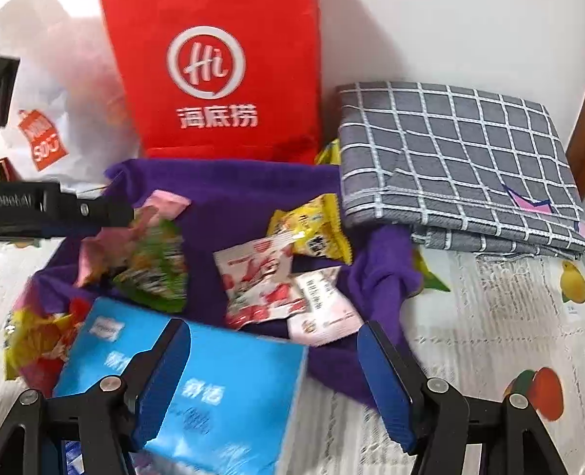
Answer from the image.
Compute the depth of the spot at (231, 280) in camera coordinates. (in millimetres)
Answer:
Approximately 245 millimetres.
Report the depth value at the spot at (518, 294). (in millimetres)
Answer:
Around 238 millimetres.
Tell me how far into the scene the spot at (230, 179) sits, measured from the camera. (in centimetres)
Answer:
Somewhere near 34.0 centimetres.
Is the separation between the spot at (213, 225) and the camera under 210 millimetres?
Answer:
nope
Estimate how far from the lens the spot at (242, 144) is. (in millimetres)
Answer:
It's 332 millimetres away.
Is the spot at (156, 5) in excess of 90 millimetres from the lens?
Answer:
yep
